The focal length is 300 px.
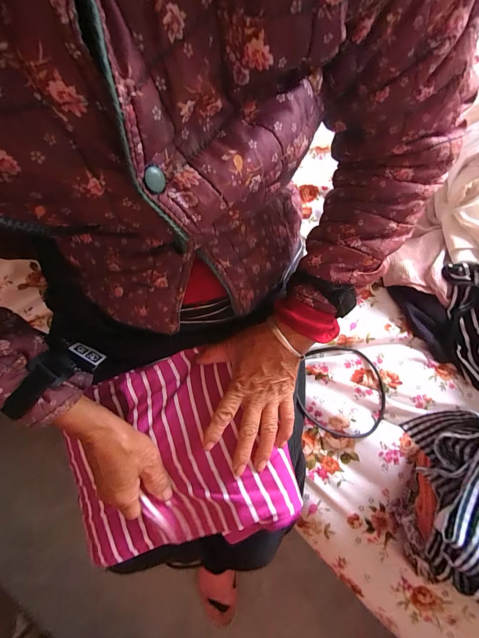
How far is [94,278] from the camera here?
0.30m

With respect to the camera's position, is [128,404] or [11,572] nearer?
[128,404]

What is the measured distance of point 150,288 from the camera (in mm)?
300

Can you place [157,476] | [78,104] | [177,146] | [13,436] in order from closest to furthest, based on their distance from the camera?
[78,104]
[177,146]
[157,476]
[13,436]

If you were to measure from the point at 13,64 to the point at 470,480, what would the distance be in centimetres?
48.0

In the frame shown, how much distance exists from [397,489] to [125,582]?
73.5 centimetres

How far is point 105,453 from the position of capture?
303mm

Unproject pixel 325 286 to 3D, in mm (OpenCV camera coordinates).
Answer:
(86, -33, 296)

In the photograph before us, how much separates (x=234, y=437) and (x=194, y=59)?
0.33 metres

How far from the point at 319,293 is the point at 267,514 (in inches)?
9.53

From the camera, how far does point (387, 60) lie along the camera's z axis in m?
0.20

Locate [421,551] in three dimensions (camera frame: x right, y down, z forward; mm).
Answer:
(211, 269, 341)

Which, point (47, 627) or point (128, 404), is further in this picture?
point (47, 627)

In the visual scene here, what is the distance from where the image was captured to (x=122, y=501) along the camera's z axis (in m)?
0.31

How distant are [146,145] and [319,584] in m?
0.96

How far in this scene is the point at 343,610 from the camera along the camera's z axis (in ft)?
2.40

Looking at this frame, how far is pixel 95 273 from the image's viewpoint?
29.8 centimetres

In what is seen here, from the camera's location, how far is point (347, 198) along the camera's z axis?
28.2cm

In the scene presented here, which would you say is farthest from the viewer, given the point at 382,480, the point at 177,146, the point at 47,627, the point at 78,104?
the point at 47,627

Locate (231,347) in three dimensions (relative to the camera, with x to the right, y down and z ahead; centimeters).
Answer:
(-0.9, 3.3, 34.4)

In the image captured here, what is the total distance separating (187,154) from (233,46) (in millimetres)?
52

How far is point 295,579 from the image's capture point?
71.5cm

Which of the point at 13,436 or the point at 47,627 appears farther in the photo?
the point at 13,436
